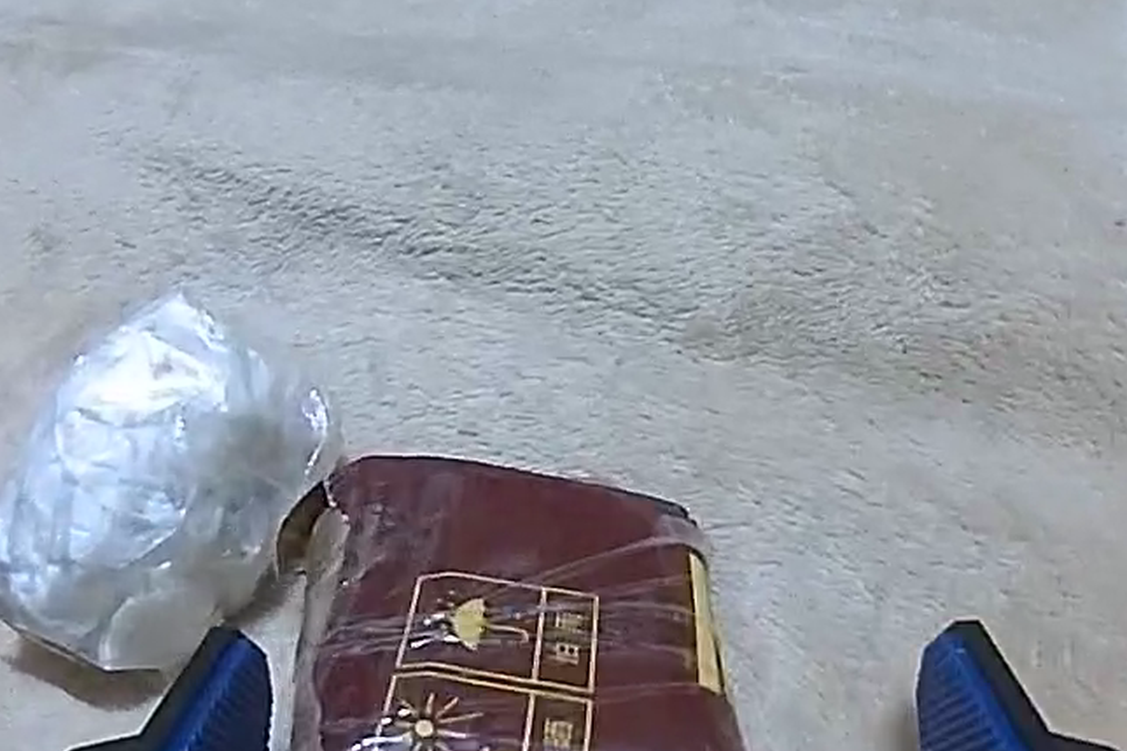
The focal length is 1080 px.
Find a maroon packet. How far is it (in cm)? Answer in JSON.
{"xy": [515, 716], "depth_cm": 11.2}
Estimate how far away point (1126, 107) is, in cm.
20.5
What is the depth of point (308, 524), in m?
0.160
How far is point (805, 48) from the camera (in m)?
0.226
